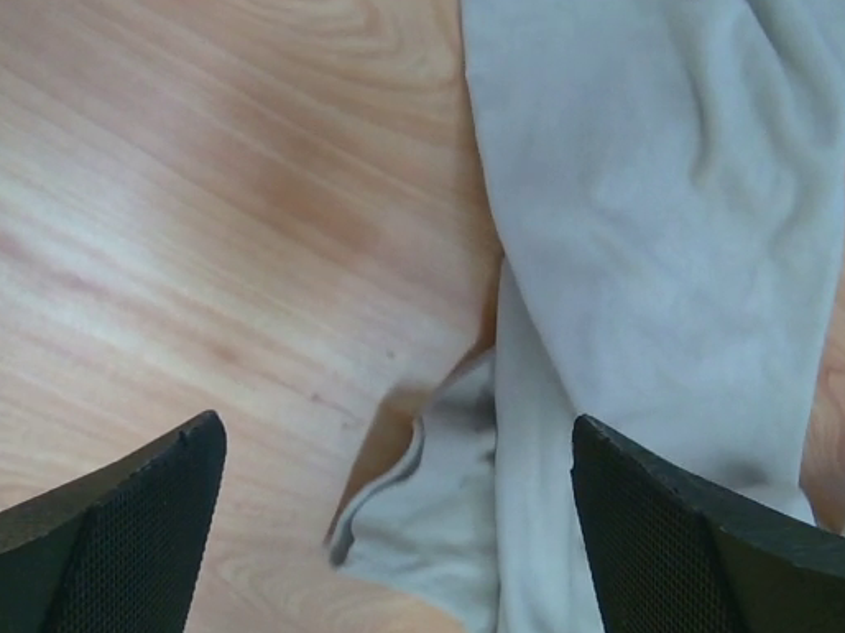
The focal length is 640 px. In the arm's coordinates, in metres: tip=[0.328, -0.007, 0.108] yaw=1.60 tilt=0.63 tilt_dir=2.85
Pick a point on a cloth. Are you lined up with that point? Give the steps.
Cloth: pixel (673, 97)
Spot straight below the gripper: (339, 336)
Offset right in the image ≈ 0.127 m
Offset up in the image ≈ 0.088 m
Image right, in the arm's axes = (cos(yaw), sin(yaw)) = (cos(1.60), sin(1.60)) = (-0.029, 1.000)
Image up, in the arm's axes = (-sin(yaw), cos(yaw)) = (-1.000, -0.029)
Move = offset right · image right + offset up · image up = 0.127 · (-0.029, 1.000) + 0.088 · (-1.000, -0.029) = (-0.092, 0.124) m
New position = tip + move = (0.328, -0.007) + (-0.092, 0.124) = (0.236, 0.117) m
Length of the move = √((-0.092)² + 0.124²) = 0.154 m
Lined up (within 0.02 m)? 0.154 ≥ 0.02, so no
